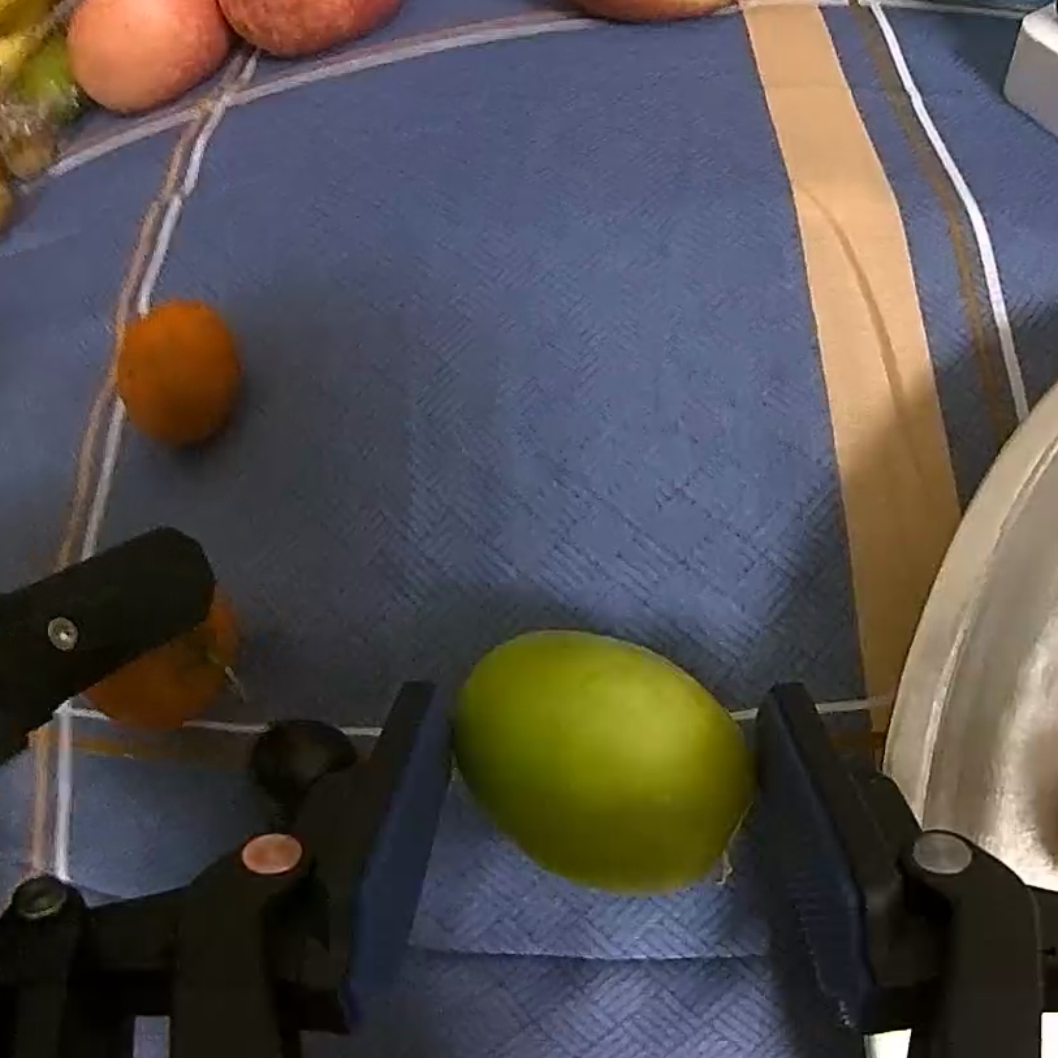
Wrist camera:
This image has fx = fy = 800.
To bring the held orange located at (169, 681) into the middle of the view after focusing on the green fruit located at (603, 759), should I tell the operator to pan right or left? Left
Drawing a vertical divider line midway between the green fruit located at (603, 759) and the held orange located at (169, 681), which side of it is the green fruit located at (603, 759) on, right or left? Right
